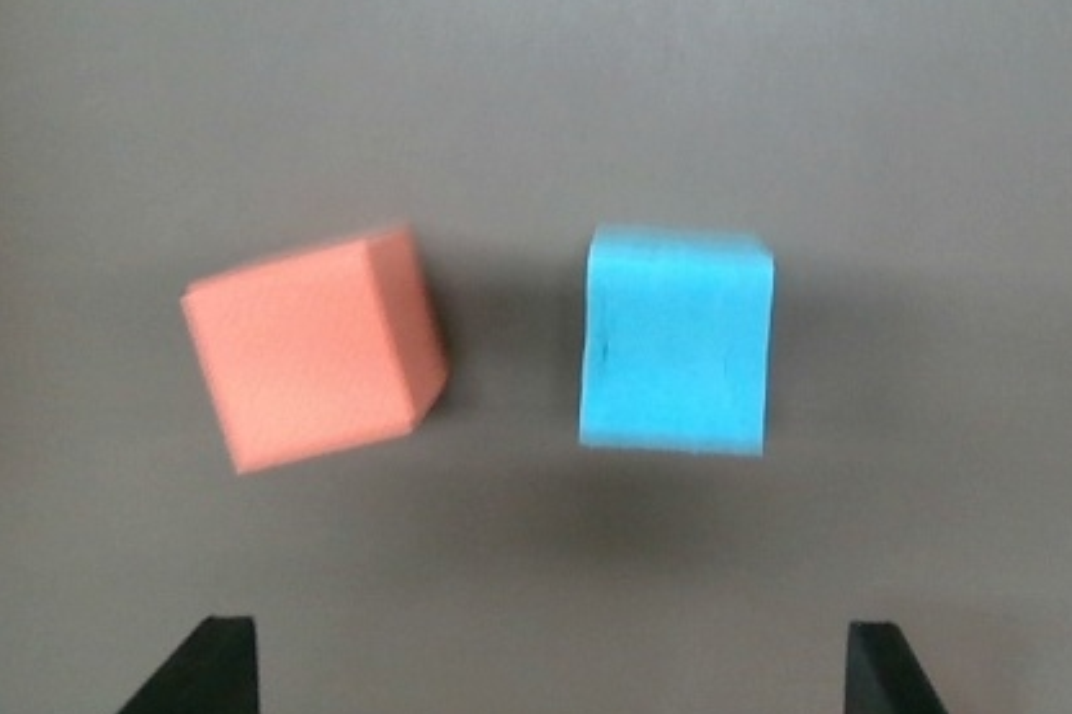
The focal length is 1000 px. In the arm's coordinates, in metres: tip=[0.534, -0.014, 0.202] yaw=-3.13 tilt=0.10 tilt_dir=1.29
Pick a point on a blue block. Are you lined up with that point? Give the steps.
Blue block: at (676, 338)
Going straight down, the gripper lands at: (599, 381)
Offset right in the picture ≈ 0.023 m
Offset up in the picture ≈ 0.013 m
Picture right, in the arm's axes = (cos(yaw), sin(yaw)) = (cos(-3.13), sin(-3.13)) = (-1.000, -0.012)
Picture up, in the arm's axes = (-sin(yaw), cos(yaw)) = (0.012, -1.000)
Move = offset right × picture right + offset up × picture up = 0.023 × (-1.000, -0.012) + 0.013 × (0.012, -1.000) = (-0.023, -0.013) m
Target = tip + move = (0.534, -0.014) + (-0.023, -0.013) = (0.511, -0.027) m
Length of the move = √((-0.023)² + (-0.013)²) = 0.026 m
Lined up (within 0.02 m)? 0.026 ≥ 0.02, so no
